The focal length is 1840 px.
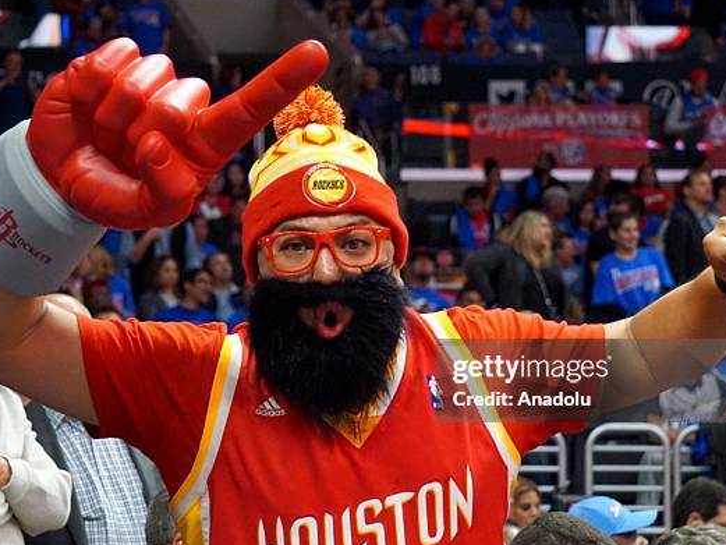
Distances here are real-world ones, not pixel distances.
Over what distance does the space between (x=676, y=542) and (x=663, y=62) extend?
12.8 metres

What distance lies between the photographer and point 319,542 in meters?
3.25

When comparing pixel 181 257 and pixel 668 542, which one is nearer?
pixel 668 542

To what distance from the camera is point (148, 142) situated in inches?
109

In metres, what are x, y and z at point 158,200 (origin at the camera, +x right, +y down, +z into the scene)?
(-0.31, -0.11, 2.78)

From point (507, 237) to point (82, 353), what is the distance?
7.98 meters

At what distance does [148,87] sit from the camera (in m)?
2.86

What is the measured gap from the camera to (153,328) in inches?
133

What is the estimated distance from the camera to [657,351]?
326 cm

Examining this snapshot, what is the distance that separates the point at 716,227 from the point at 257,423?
92 cm

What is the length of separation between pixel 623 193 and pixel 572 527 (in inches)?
386

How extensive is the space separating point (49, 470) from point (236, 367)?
119 cm

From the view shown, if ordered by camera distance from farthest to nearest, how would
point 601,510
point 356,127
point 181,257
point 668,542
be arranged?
point 356,127
point 181,257
point 601,510
point 668,542

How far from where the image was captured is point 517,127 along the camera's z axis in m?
15.7

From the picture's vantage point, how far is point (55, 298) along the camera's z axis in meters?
4.94

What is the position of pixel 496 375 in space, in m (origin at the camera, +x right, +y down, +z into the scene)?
(0.24, 0.19, 3.34)

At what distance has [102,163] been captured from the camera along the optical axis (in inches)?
113

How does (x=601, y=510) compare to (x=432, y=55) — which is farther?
(x=432, y=55)

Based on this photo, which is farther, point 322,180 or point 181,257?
point 181,257

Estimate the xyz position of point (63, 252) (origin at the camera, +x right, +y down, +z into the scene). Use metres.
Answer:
(-0.48, -0.03, 2.95)

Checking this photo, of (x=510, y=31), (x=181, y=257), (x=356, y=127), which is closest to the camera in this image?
(x=181, y=257)

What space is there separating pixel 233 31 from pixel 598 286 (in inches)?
367

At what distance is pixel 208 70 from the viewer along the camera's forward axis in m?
16.6
